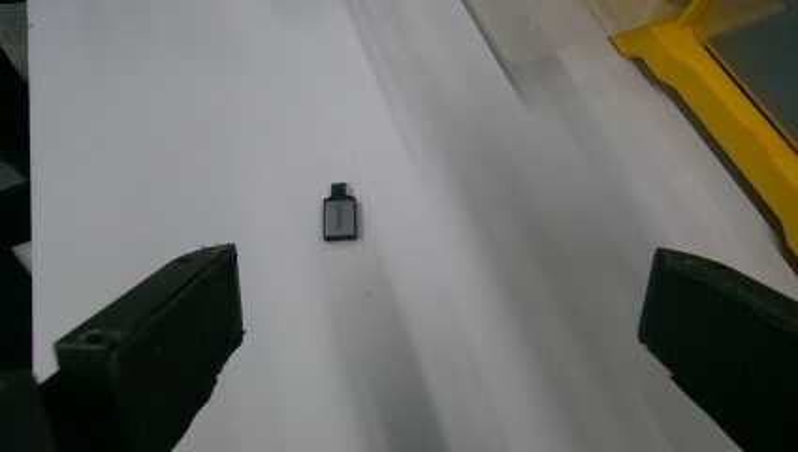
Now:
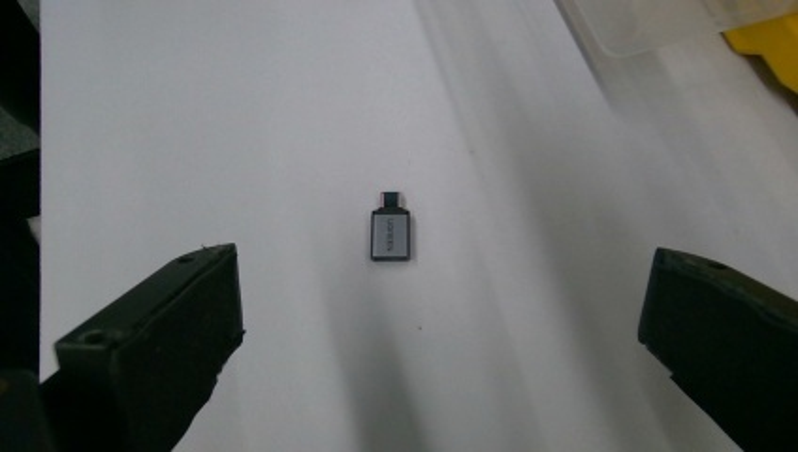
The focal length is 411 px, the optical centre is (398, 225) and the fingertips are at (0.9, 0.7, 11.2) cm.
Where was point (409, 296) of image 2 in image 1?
[358, 271]
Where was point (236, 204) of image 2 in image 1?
[207, 203]
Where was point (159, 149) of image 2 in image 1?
[137, 160]
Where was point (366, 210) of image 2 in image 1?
[319, 198]
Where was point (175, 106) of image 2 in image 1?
[151, 120]
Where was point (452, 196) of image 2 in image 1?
[392, 184]
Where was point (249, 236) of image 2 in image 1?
[219, 230]
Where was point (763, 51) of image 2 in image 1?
[642, 54]
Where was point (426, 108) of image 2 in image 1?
[367, 112]
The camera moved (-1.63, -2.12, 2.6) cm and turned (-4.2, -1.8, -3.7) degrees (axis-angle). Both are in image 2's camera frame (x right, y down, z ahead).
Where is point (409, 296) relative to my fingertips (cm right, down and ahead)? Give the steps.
Same point in image 1: (358, 271)
Lens distortion: small
Corrected for the turn = (358, 271) rotated by (4.2, 1.8, 3.7) degrees = (369, 238)
Shift in y = 238 − 296 = -58 px
Pixels from centre = 238 − 225 = 13 px
Depth = (focal length × move down − pixels from centre × move ahead) ÷ shift = (411 × (-2.12) − 13 × 2.6) ÷ (-58) = (-871.32 − 33.8) ÷ (-58) = -905.12 ÷ (-58) = 15.6 cm
Right of the camera = (x − centre x) × depth ÷ focal length = (409 − 398) × 15.6 ÷ 411 = 0.4 cm
Down from the camera = (y − centre y) × depth ÷ focal length = (296 − 225) × 15.6 ÷ 411 = 2.7 cm
From the fingertips = (right, down, depth) − fingertips = (0.4, 2.7, 15.6) − (0.9, 0.7, 11.2) = (-0.5, 2.0, 4.4) cm
Between the fingers? no
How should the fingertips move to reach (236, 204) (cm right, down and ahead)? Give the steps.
Same point in image 1: (207, 203)
Lens distortion: small
Corrected for the turn = (207, 203) rotated by (4.2, 1.8, 3.7) degrees = (224, 161)
Shift in y = 161 − 204 = -43 px
Pixels from centre = 161 − 225 = -64 px
Depth = (focal length × move down − pixels from centre × move ahead) ÷ shift = (411 × (-2.12) − (-64) × 2.6) ÷ (-43) = (-871.32 − (-166.4)) ÷ (-43) = -704.92 ÷ (-43) = 16.4 cm
Right of the camera = (x − centre x) × depth ÷ focal length = (236 − 398) × 16.4 ÷ 411 = -6.5 cm
Down from the camera = (y − centre y) × depth ÷ focal length = (204 − 225) × 16.4 ÷ 411 = -0.8 cm
From the fingertips = (right, down, depth) − fingertips = (-6.5, -0.8, 16.4) − (0.9, 0.7, 11.2) = (-7.4, -1.5, 5.2) cm
Between the fingers? no
